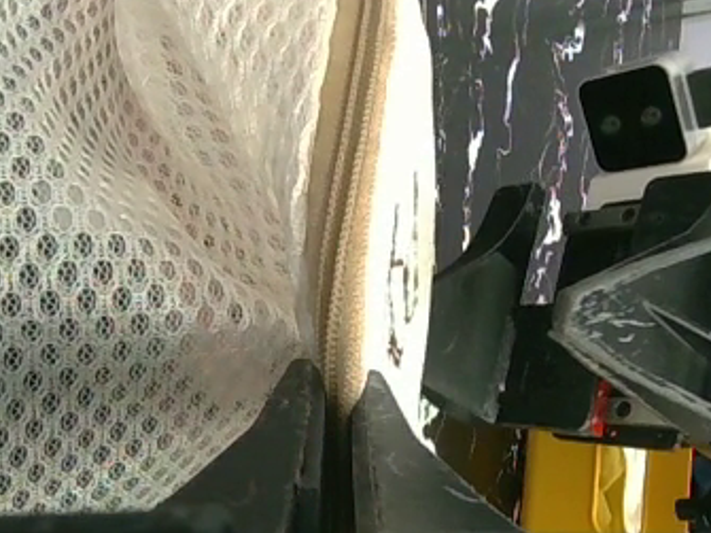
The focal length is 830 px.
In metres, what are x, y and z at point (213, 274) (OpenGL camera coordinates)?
(-0.028, -0.002, -0.163)

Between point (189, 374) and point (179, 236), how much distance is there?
28mm

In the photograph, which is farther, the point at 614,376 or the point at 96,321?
the point at 614,376

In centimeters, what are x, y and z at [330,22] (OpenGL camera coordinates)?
(-0.4, 4.1, -14.2)

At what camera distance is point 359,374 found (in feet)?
0.413

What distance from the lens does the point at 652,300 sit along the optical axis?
0.233 m

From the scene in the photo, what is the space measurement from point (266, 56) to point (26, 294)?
67 millimetres

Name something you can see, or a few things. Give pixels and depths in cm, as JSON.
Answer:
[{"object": "tan zip", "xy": [355, 147], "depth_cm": 13.4}]

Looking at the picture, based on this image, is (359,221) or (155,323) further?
(155,323)

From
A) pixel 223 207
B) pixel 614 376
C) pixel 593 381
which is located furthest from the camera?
pixel 593 381

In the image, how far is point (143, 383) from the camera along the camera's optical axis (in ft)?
0.543

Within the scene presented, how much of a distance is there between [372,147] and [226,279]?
0.046 meters

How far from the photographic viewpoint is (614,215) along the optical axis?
32.1 centimetres

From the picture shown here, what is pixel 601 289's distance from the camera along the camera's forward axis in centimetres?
21.8

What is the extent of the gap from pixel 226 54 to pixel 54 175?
4.8 centimetres

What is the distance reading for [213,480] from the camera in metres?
0.093

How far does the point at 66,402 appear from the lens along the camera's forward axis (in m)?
0.165

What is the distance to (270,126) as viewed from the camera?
0.142 meters
